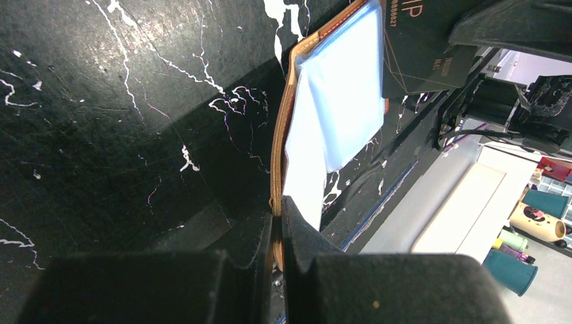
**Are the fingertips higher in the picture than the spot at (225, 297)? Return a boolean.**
True

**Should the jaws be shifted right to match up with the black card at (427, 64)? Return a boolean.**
True

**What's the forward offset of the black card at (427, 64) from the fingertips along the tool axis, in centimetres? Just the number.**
8.4

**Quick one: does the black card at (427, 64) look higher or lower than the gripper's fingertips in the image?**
Higher

